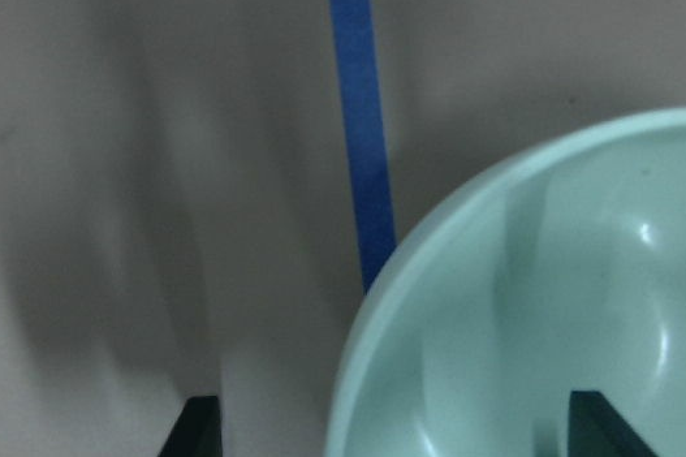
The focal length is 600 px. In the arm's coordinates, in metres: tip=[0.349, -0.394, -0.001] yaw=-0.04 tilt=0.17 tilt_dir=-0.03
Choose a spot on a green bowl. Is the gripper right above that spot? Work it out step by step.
Green bowl: at (591, 263)
Going straight down, the gripper lands at: (391, 410)
Gap right in the image ≈ 0.053 m
Gap up in the image ≈ 0.038 m
Image right, in the arm's axes = (cos(yaw), sin(yaw)) = (cos(-0.04), sin(-0.04)) = (0.999, -0.040)
Image up, in the arm's axes = (-sin(yaw), cos(yaw)) = (0.040, 0.999)
Move = gap right × image right + gap up × image up = 0.053 × (0.999, -0.040) + 0.038 × (0.040, 0.999) = (0.054, 0.036) m
Target = tip + move = (0.349, -0.394) + (0.054, 0.036) = (0.403, -0.358) m
Distance to move = √(0.054² + 0.036²) = 0.065 m
Lined up (within 0.02 m)? 0.065 ≥ 0.02, so no
